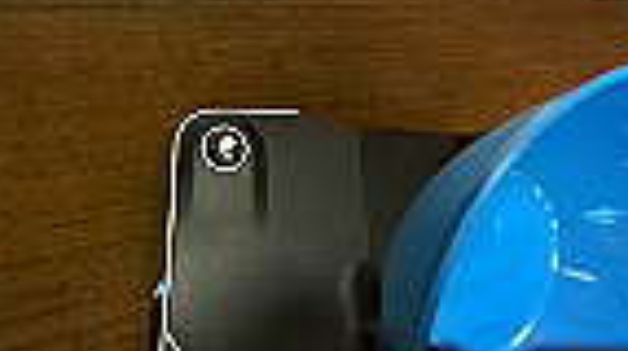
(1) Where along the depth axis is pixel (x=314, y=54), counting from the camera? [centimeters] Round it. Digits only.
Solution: 74
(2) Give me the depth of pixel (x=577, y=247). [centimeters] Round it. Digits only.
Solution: 19
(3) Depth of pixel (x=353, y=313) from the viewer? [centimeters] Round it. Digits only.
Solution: 46
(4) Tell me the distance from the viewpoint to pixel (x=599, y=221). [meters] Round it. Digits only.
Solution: 0.18
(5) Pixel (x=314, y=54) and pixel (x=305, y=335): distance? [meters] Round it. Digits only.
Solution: 0.50
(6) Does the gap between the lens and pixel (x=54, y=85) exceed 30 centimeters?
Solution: Yes.
